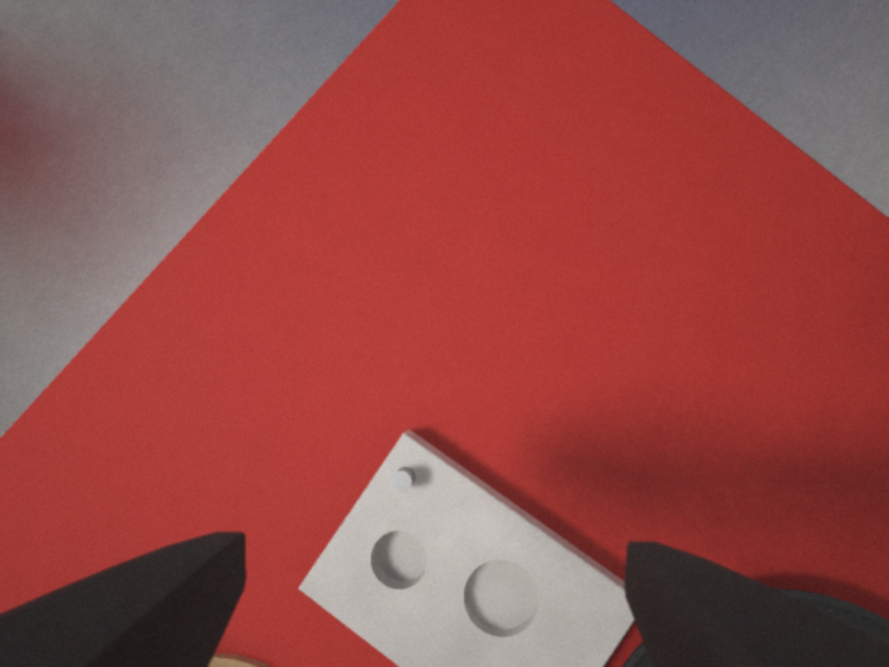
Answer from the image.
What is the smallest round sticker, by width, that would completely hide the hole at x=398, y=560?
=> about 22 millimetres
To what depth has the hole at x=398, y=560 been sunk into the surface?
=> about 10 millimetres
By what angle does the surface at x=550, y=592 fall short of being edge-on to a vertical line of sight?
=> about 90°
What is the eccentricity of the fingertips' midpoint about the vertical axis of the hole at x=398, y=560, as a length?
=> about 38 millimetres
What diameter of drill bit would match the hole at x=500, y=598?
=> about 28 millimetres
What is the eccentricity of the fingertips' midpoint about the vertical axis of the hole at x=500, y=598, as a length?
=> about 45 millimetres
